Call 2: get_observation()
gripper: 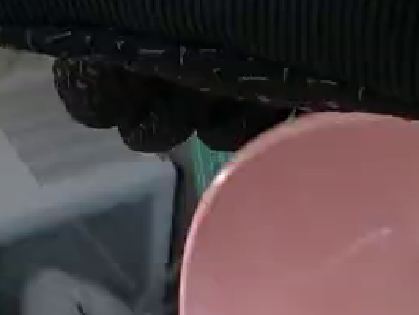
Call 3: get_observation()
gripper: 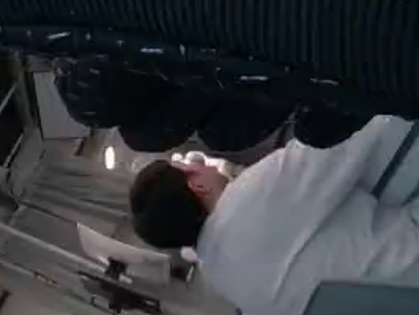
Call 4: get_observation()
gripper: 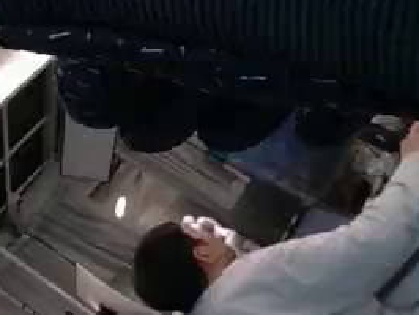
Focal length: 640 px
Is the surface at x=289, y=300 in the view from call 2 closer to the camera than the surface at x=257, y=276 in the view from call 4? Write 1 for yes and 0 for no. 1
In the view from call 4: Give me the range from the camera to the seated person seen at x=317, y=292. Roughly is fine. 0.95 m
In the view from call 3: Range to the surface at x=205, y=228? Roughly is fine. 1.24 m
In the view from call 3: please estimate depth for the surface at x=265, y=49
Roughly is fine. 0.08 m
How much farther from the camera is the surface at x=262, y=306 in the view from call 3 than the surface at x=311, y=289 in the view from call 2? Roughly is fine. 1.03 m
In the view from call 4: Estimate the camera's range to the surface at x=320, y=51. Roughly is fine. 0.06 m
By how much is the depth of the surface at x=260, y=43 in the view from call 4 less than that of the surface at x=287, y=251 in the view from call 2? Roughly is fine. 0.08 m
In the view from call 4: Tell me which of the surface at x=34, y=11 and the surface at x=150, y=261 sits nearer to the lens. the surface at x=34, y=11
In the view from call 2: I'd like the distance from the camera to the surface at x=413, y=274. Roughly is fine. 0.15 m
